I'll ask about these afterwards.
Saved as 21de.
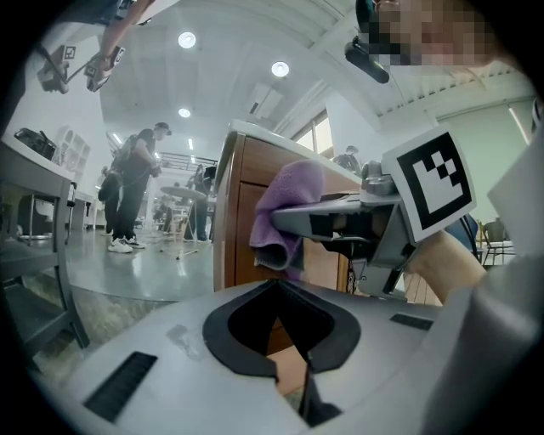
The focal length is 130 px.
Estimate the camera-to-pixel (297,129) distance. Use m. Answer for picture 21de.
Roughly 4.704 metres from the viewpoint.

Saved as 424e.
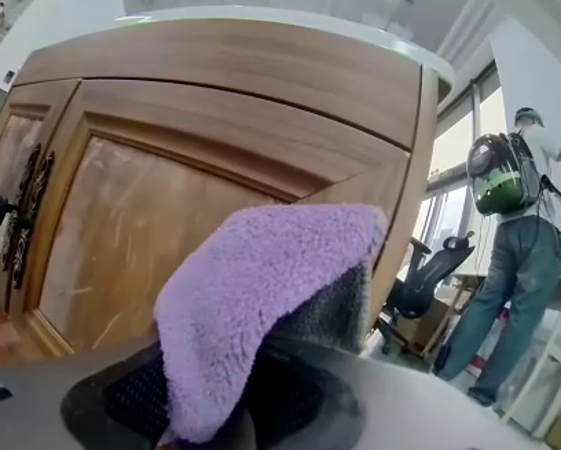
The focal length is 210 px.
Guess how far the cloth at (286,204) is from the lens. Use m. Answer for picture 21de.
0.140 metres or so.

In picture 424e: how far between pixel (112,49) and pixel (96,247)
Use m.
Around 0.189 metres.

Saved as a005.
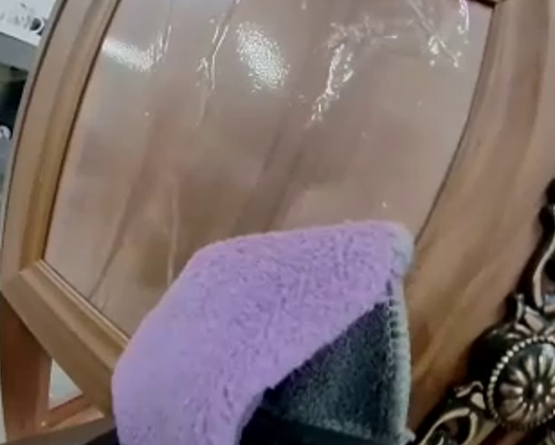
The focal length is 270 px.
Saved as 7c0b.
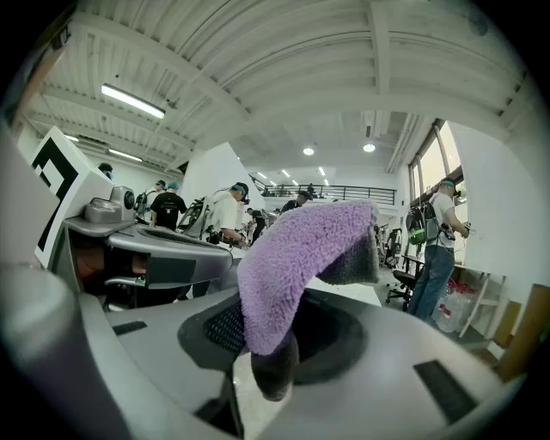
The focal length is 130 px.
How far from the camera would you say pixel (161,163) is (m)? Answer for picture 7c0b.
About 3.719 metres from the camera.

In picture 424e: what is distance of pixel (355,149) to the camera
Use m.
Looks like 0.107 metres.

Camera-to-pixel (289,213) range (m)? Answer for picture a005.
Estimated at 0.090 metres.

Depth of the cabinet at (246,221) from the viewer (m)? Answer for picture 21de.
Its depth is about 0.164 metres.

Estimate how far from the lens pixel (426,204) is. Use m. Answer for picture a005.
Maybe 0.083 metres.

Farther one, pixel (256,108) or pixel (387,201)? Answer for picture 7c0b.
Farther: pixel (387,201)

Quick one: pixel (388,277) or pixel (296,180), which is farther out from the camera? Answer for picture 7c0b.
It would be pixel (296,180).

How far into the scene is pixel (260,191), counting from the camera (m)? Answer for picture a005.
Its depth is about 0.093 metres.

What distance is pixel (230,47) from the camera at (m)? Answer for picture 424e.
Estimated at 0.115 metres.

